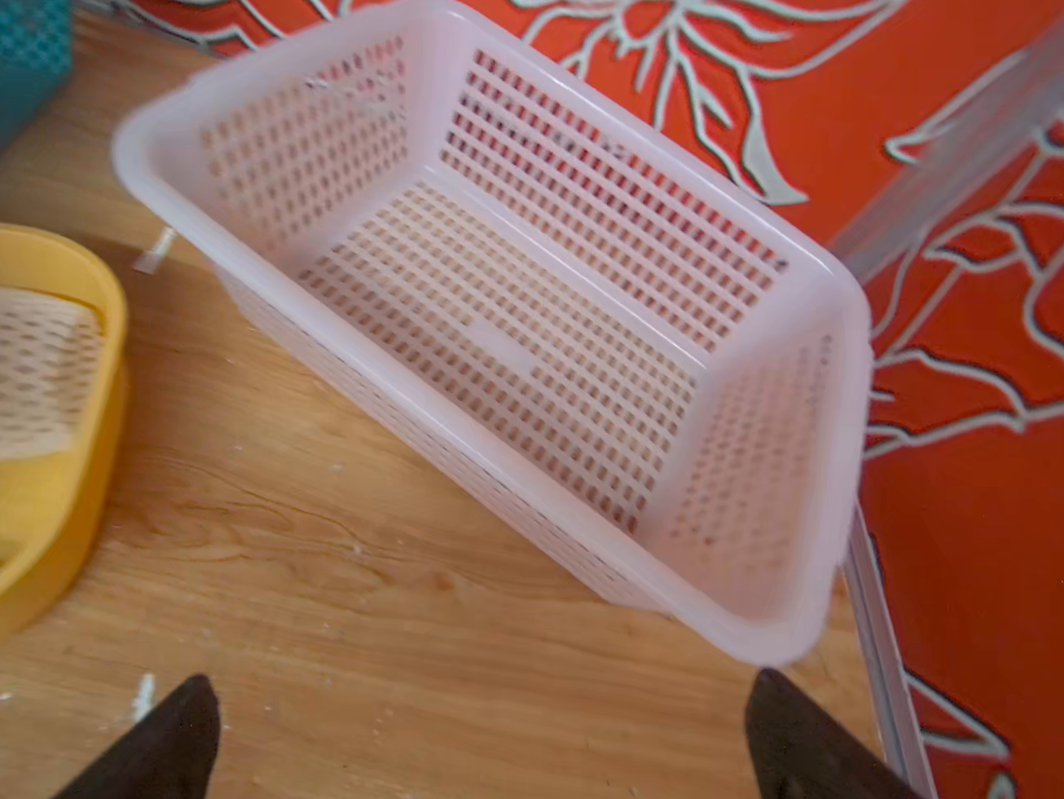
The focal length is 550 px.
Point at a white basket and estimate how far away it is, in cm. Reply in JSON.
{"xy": [581, 322], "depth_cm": 40.1}
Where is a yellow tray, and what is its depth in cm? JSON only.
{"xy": [22, 559], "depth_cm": 18.1}
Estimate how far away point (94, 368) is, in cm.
24.6
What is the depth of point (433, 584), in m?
0.281
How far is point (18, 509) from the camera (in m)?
0.241
